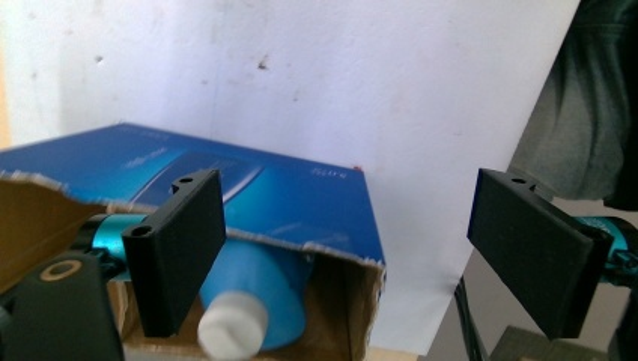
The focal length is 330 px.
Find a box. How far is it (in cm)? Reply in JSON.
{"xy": [298, 206], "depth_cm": 22.4}
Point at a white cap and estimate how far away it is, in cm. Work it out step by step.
Location: (233, 322)
Edge pixels: (199, 325), (267, 325)
Apparent span = 267 - 199 = 68 px
Real span ≈ 3.2 cm
Distance = focal length · real span / apparent span = 330 · 3.2 / 68 = 15.5 cm
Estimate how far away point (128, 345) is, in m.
0.200
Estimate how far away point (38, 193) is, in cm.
24.5
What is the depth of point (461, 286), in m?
0.376
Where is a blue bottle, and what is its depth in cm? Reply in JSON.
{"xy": [252, 294], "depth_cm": 16.9}
